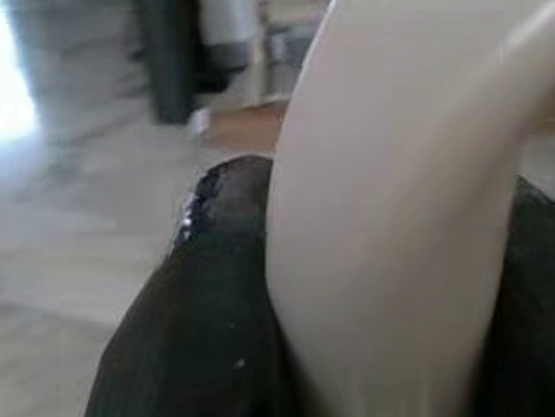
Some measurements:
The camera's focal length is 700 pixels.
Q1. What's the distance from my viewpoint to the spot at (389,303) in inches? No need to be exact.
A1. 2 inches

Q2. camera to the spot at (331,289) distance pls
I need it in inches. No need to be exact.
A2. 2 inches

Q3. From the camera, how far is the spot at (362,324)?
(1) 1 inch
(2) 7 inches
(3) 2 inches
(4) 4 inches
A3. 3

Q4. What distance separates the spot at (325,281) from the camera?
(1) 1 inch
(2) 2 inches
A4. 2

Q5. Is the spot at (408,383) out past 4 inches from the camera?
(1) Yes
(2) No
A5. 2

